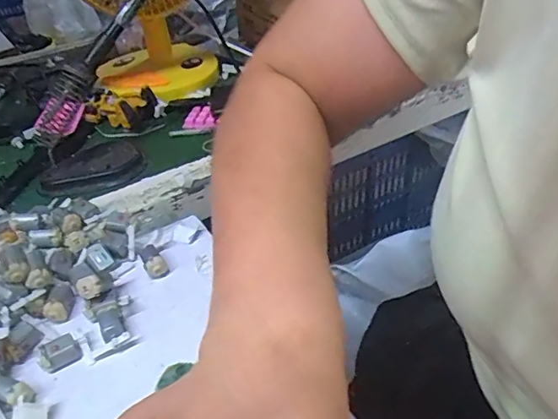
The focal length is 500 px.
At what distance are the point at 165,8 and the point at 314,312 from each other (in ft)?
1.93

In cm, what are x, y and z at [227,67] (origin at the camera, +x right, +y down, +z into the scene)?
(-7.8, -21.4, 74.9)

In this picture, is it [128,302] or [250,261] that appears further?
[128,302]

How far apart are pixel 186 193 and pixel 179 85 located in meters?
0.26

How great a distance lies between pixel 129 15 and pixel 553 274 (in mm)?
448

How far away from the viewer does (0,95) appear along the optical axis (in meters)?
0.73

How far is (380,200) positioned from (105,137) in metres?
0.78

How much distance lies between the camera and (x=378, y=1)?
0.27 meters

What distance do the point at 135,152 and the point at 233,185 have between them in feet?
1.05

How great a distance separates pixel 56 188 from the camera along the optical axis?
513 millimetres

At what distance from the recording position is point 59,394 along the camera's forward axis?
33.5cm

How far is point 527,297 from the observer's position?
0.23 metres

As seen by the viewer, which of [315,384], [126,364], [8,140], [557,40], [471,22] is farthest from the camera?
[8,140]

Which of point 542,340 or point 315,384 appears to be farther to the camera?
point 542,340

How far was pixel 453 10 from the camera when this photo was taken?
0.852 ft

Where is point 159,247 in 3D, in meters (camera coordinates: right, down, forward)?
(-0.110, 0.034, 0.449)

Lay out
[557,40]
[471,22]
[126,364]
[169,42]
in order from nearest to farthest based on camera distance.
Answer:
[557,40], [471,22], [126,364], [169,42]

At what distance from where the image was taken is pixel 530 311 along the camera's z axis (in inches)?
8.95

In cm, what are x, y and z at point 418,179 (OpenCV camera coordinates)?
(33.7, -7.3, 124.2)

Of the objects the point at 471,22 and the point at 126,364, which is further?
the point at 126,364

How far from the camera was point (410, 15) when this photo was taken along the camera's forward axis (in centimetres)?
26.6

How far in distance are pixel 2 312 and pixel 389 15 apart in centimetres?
32.7

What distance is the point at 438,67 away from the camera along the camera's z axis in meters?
0.29
